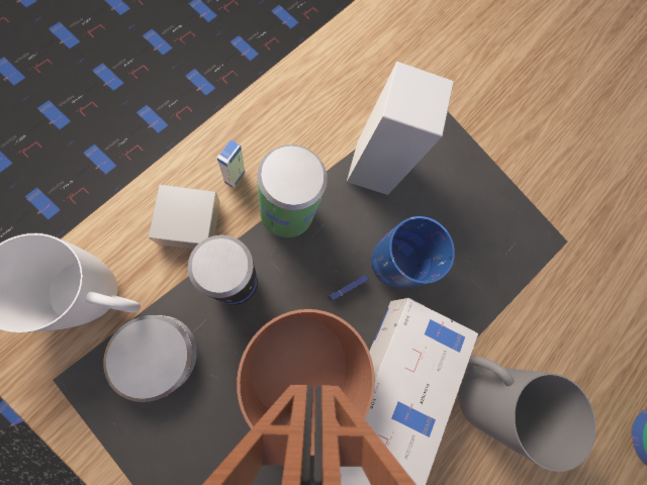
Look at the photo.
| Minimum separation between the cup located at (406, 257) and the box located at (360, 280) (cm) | 1.3 |
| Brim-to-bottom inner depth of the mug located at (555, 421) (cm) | 10.6 |
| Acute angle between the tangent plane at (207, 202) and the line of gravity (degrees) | 89 |
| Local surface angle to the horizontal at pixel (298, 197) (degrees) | 0 |
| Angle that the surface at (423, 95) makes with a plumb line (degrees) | 90 |
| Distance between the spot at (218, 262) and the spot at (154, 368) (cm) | 15.3 |
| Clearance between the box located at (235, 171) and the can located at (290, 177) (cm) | 3.9 |
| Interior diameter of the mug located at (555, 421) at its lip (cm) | 8.2 |
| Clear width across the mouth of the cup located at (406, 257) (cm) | 6.7 |
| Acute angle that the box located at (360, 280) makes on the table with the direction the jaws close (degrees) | 31 |
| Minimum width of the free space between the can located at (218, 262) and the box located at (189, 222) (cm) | 2.0 |
